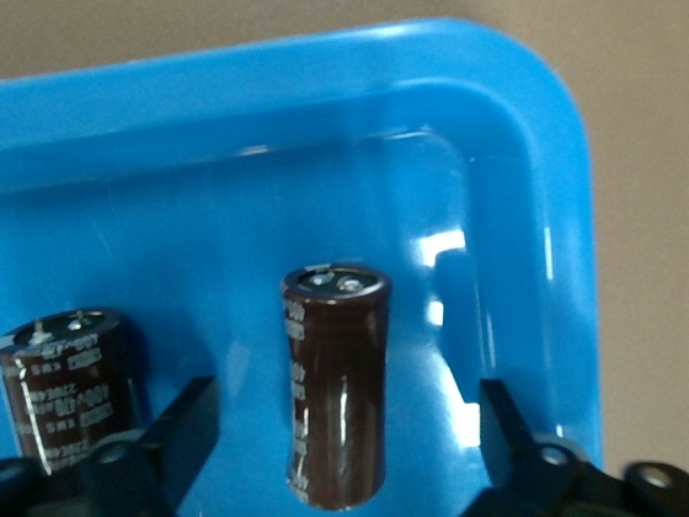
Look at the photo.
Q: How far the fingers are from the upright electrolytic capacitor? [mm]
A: 49 mm
